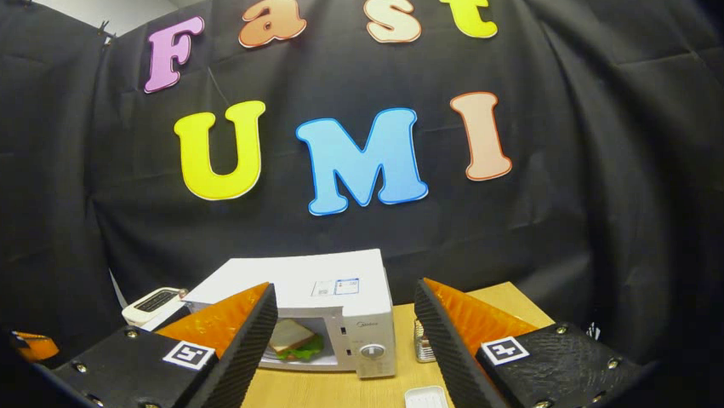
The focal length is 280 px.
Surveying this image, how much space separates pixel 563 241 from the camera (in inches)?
28.91

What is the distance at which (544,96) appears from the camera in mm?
696

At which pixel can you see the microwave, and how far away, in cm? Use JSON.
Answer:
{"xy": [325, 284], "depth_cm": 49.9}

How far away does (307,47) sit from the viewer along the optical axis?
67.7 centimetres

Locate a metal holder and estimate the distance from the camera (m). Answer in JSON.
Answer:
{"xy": [423, 348], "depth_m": 0.505}

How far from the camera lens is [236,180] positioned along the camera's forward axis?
0.706 metres

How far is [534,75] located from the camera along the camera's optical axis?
695 mm

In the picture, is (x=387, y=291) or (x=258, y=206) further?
(x=258, y=206)

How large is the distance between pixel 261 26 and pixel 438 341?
96.1 cm

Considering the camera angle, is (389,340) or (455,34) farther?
(455,34)

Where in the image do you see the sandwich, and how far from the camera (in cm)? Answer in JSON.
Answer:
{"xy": [293, 341], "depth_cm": 53.1}

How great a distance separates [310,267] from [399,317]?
0.323m

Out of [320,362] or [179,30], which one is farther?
[179,30]

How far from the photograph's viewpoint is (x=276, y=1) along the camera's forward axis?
64.4 centimetres

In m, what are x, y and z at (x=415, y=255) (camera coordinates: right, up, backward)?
(0.155, -0.170, -0.767)

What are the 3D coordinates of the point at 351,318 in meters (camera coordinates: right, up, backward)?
(-0.013, -0.209, -0.403)

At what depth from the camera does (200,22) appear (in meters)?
0.624

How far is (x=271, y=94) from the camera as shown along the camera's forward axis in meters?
0.687

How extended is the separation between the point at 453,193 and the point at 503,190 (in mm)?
169

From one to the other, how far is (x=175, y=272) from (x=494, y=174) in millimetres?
1079
